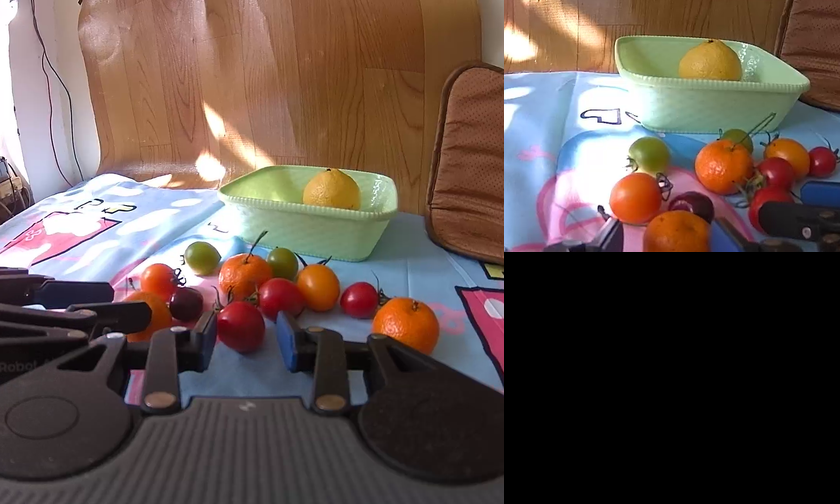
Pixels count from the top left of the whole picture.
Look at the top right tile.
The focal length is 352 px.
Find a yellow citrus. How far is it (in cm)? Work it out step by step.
Location: (709, 63)
Endpoints: (681, 58), (740, 60)
Size in the image = √((740 - 681)² + (60 - 58)²) = 59 px
Actual size ≈ 6.3 cm
Depth = focal length · actual size / size in the image = 352 · 6.3 / 59 = 37.6 cm
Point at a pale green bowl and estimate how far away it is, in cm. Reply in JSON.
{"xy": [713, 106], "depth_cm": 28.9}
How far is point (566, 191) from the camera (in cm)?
22.2
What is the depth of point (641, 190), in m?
0.199
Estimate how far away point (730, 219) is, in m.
0.216
